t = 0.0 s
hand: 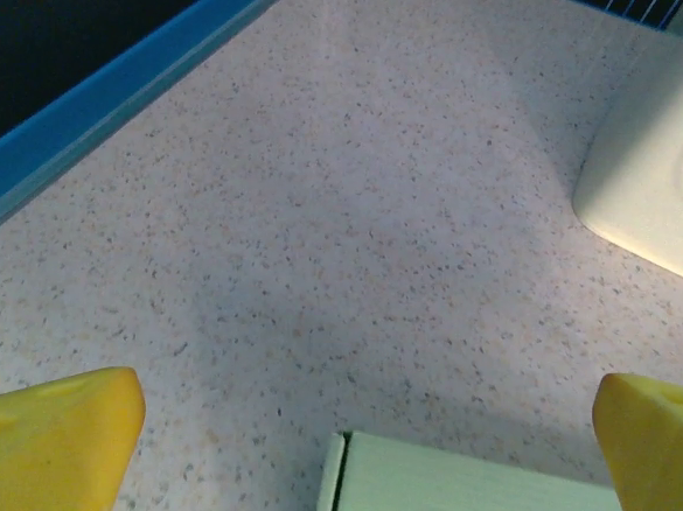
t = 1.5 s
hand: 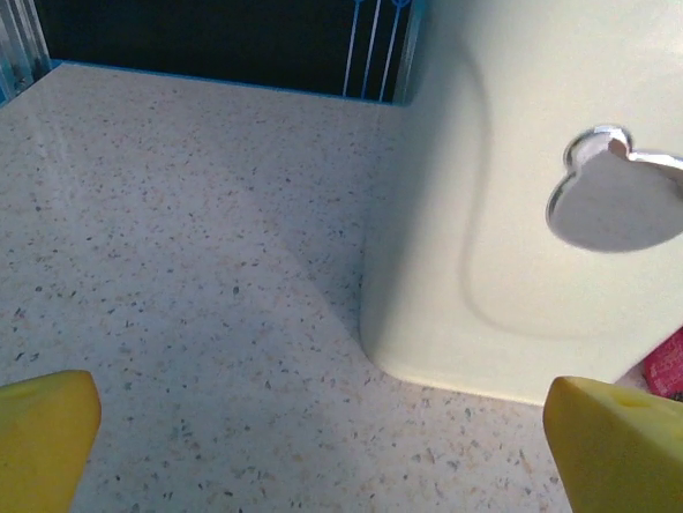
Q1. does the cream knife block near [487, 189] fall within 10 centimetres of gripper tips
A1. yes

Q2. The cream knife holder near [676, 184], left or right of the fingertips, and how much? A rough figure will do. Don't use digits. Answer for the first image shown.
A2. right sixteen centimetres

